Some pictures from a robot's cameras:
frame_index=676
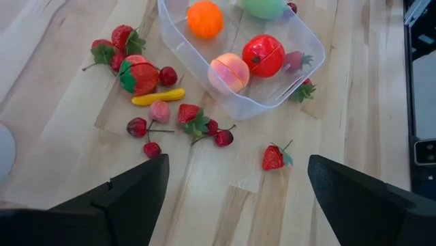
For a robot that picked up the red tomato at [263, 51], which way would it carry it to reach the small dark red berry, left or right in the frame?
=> left
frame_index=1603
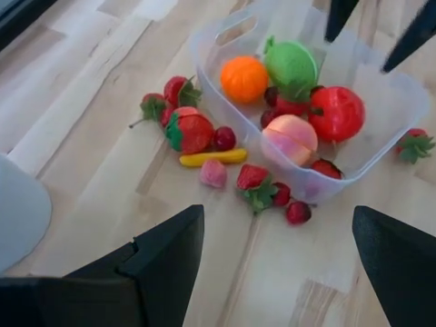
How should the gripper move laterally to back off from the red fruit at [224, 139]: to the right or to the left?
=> right
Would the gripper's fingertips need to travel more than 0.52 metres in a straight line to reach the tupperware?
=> no
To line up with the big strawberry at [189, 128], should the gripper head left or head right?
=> left
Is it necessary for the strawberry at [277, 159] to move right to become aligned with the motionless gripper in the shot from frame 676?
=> no
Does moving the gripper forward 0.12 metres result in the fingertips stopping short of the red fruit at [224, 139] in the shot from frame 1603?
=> yes
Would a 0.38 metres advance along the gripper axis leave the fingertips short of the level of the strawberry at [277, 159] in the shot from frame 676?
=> no
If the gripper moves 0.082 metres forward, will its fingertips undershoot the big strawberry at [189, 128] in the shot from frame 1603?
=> yes
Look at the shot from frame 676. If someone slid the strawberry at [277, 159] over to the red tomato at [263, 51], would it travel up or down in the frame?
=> up
